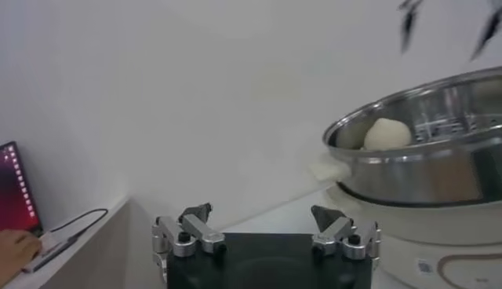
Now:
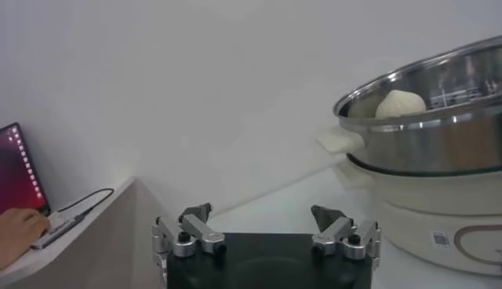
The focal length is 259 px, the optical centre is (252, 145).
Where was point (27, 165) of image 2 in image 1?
[22, 184]
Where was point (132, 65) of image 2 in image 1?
[130, 88]
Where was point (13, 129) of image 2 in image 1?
[9, 148]
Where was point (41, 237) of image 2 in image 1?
[32, 260]
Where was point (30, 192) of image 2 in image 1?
[22, 211]
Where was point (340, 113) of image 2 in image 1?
[329, 141]
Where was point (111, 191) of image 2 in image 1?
[105, 211]
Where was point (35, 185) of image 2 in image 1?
[28, 204]
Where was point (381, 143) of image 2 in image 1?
[367, 173]
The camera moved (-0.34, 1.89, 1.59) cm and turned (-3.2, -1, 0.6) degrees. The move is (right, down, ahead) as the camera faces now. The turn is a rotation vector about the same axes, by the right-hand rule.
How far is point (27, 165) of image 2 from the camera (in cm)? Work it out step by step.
Match in image 1: (22, 184)
Lens distortion: small
With the camera's turn undone = (22, 184) rotated by (3.2, 1, -0.6) degrees = (32, 171)
Parallax in y = 171 - 165 = 6 px, too small to triangulate
Depth by eye ≈ 67.9 cm
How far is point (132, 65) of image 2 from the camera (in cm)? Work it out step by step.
Match in image 1: (130, 88)
Lens distortion: small
With the camera's turn undone = (130, 88) rotated by (3.2, 1, -0.6) degrees = (133, 74)
Parallax in y = 74 - 65 = 9 px, too small to triangulate
Depth by eye ≈ 64.1 cm
